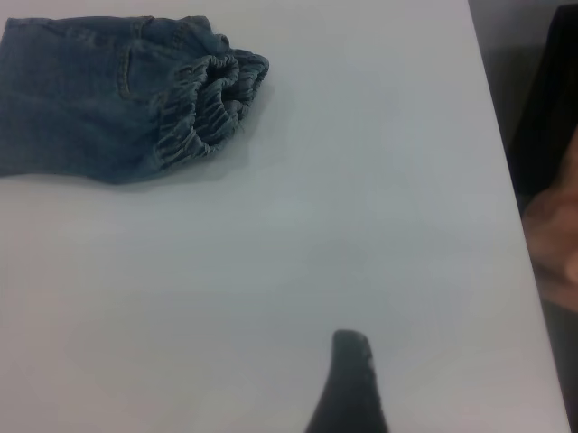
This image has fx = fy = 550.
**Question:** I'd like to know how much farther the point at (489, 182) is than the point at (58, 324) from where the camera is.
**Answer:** 7.0 cm

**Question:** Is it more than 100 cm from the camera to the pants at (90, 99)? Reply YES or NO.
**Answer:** NO

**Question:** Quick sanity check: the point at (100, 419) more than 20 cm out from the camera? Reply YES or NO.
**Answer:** YES

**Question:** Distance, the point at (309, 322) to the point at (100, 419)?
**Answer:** 16.7 cm

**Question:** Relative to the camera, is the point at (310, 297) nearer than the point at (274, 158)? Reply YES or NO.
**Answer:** YES

